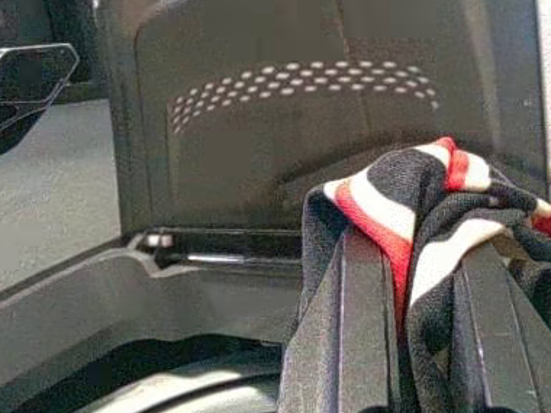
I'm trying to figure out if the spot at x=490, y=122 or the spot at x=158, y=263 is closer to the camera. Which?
the spot at x=490, y=122

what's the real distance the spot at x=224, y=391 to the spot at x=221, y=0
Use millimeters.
about 342 mm

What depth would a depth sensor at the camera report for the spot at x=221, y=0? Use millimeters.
about 488 mm

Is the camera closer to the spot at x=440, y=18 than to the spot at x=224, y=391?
yep

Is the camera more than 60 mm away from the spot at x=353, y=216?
yep

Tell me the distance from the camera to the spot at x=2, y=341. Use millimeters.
about 498 mm

